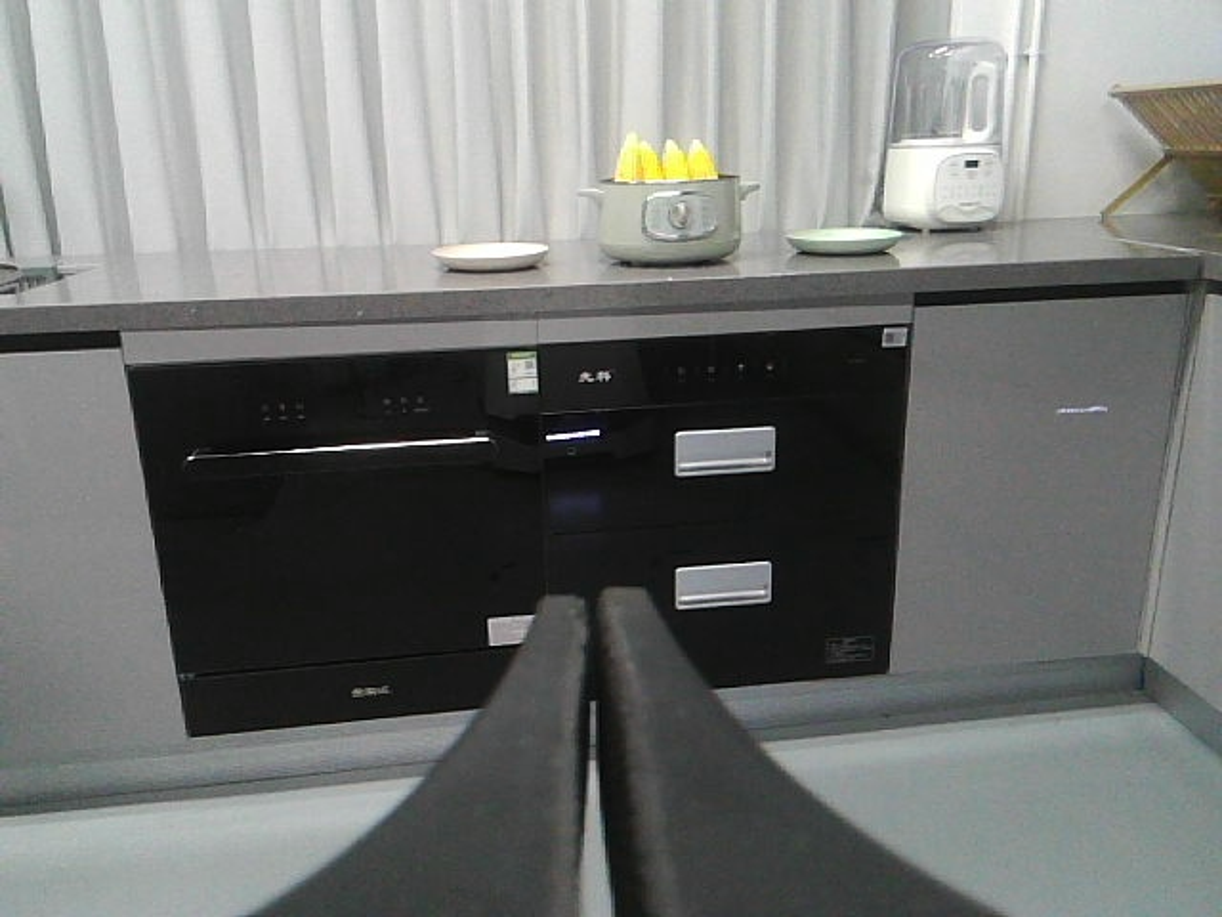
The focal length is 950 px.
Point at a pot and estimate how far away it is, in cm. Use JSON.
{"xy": [652, 220], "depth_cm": 148.1}
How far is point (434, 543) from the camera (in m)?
1.490
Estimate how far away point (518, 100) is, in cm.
188.2
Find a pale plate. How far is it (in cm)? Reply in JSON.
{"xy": [482, 256], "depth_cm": 150.6}
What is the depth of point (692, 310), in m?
1.452
